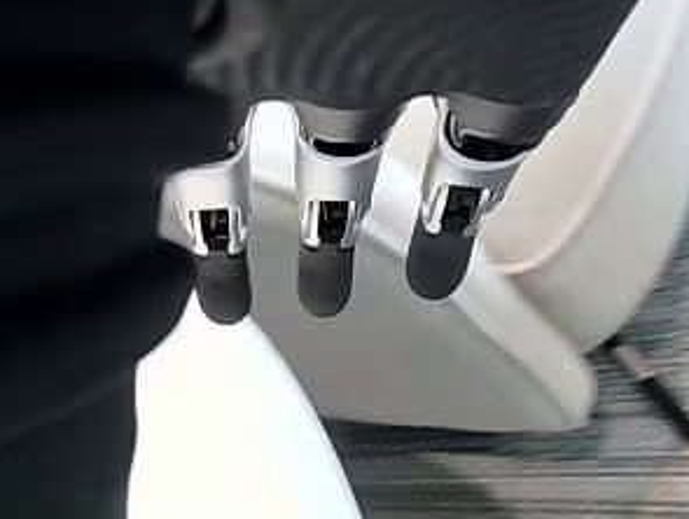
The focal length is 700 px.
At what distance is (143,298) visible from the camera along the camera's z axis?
0.200 feet

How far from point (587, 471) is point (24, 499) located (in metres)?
0.69

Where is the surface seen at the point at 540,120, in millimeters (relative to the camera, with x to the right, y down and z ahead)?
(28, -20, 107)

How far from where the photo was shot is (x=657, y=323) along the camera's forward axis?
2.267 feet

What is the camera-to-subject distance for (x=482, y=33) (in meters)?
0.08

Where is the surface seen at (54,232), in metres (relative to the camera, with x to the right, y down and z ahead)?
(-0.023, -0.002, 0.054)

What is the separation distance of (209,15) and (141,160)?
0.01m

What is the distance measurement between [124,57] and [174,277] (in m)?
0.02

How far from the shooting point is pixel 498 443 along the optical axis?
0.73 m

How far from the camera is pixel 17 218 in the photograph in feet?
0.17

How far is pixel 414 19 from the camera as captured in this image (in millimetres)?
72

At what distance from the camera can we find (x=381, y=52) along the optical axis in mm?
75

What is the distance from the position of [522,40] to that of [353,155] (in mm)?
62

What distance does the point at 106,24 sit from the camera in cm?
5.0

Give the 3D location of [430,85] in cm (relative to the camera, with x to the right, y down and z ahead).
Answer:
(0.9, -1.9, 8.3)

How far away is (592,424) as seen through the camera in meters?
0.68

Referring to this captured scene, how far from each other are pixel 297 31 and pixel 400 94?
0.74 inches
